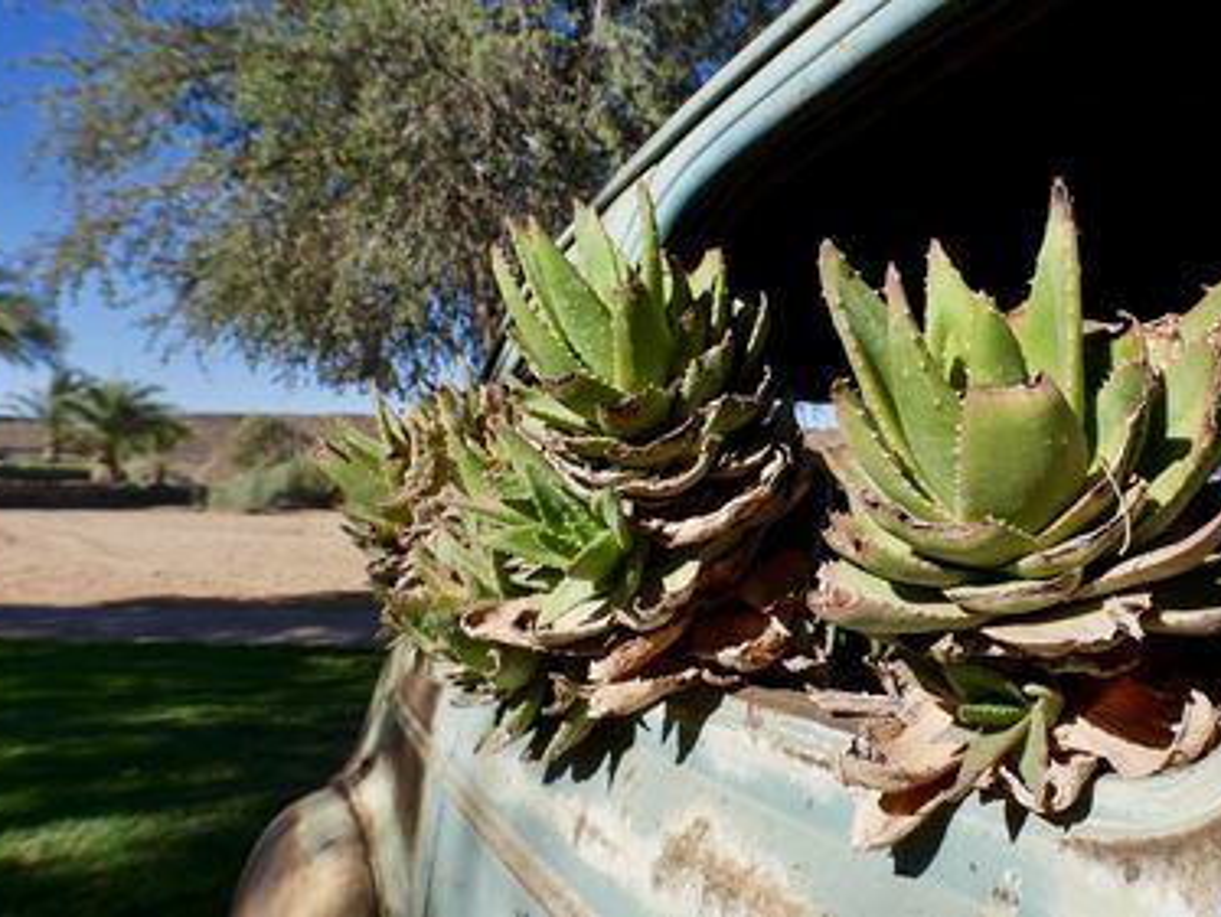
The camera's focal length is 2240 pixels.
### How wide must the gripper open to fit around the green leaf @ <1056, 308>? Answer in a sentence.
I'd estimate 0.04 m.

### Let me know the depth of the green leaf @ <1056, 308>. Tell me briefly.
Roughly 1.34 m from the viewpoint.

